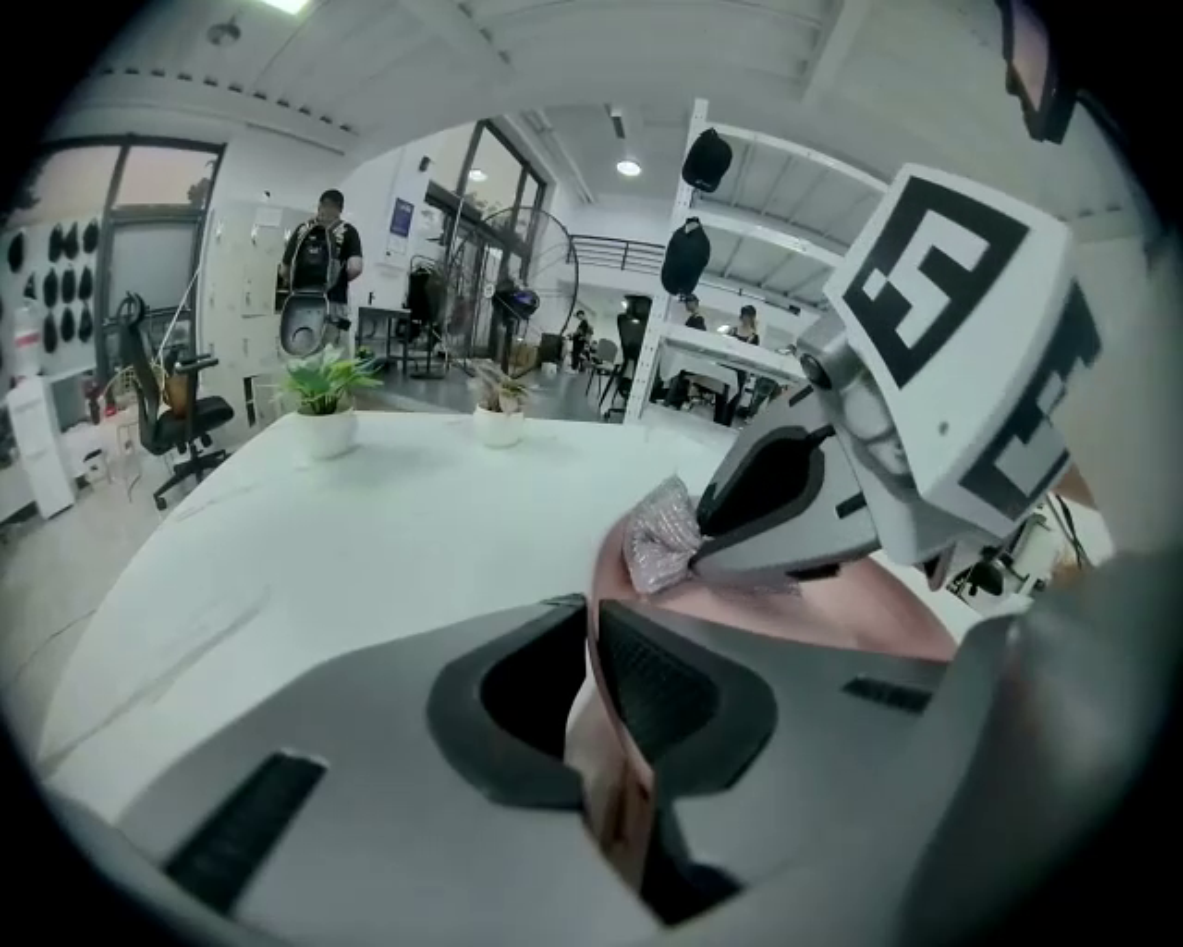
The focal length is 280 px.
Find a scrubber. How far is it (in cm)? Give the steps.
Position in the image: (660, 539)
Opposite edges: (649, 493), (672, 584)
Apparent span = sqrt((672 - 649)^2 + (584 - 493)^2) = 94 px
Real span ≈ 5.7 cm
Distance = focal length * real span / apparent span = 280 * 5.7 / 94 = 17.0 cm
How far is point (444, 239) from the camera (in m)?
2.917
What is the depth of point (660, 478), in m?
0.339
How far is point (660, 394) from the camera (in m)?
1.981
